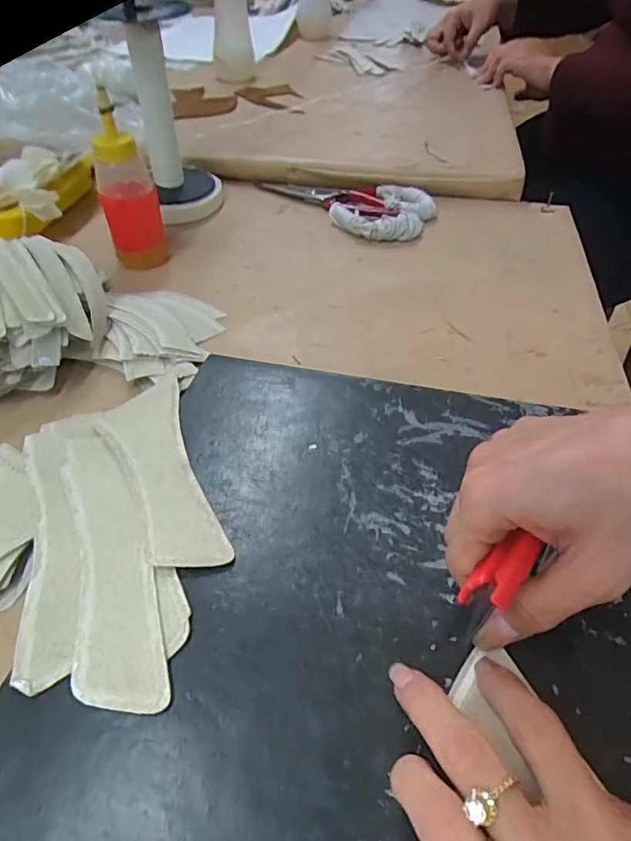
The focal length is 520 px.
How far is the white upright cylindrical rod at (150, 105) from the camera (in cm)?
54.9
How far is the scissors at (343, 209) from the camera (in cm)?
60.0
